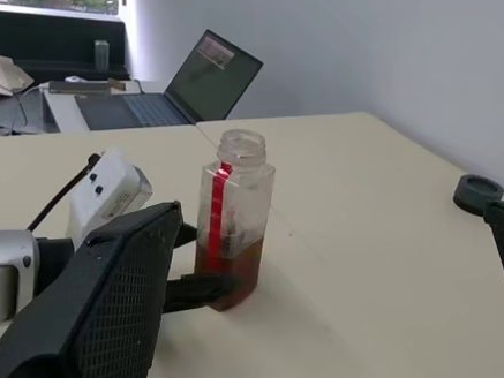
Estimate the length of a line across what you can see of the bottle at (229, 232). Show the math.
Real span ≈ 15.8 cm
Edges: (219, 310), (244, 130)
Span in pixels = √((244 - 219)² + (310 - 130)²) = 182 px
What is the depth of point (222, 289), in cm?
34.9
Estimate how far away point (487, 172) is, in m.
0.728
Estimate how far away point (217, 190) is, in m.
0.354
